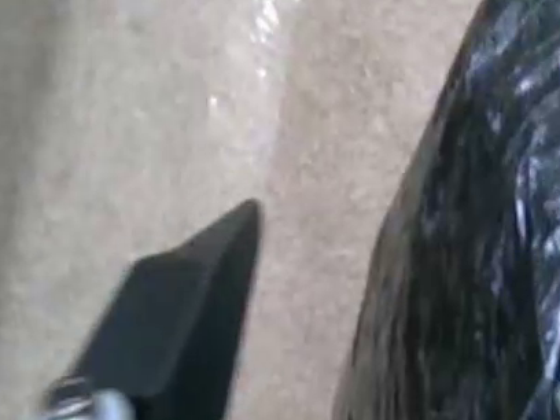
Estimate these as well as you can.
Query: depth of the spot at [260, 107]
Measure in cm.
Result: 40.7cm.
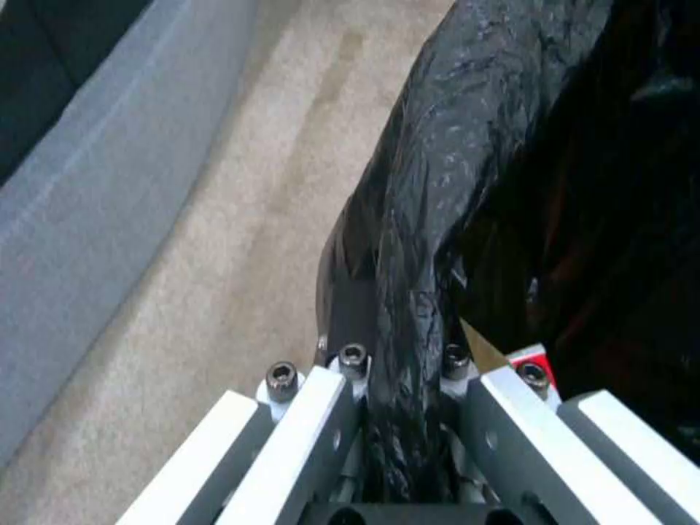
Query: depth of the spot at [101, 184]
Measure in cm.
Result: 40.0cm.
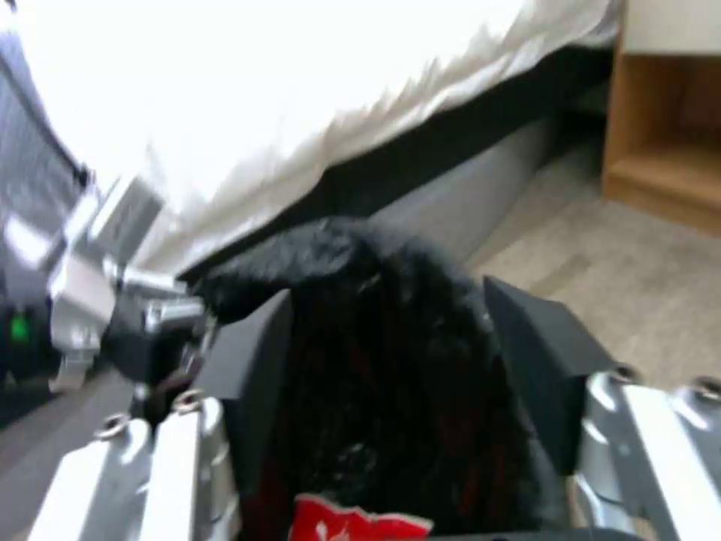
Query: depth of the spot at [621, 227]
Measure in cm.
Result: 84.4cm.
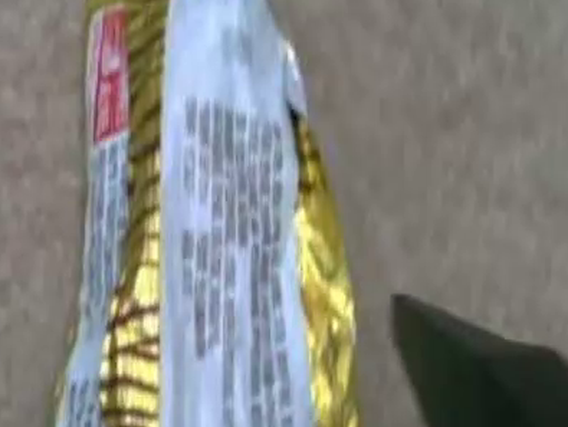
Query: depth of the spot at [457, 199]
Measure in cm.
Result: 18.0cm.
